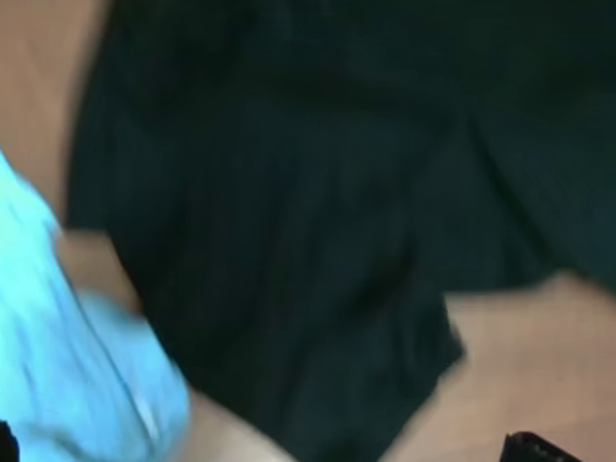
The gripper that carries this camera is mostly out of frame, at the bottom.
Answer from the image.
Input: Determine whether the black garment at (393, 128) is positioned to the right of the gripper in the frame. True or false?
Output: true
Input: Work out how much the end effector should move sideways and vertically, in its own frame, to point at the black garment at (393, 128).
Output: right by 9.7 centimetres / down by 3.9 centimetres
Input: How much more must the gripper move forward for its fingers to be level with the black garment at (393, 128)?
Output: roughly 35.7 centimetres
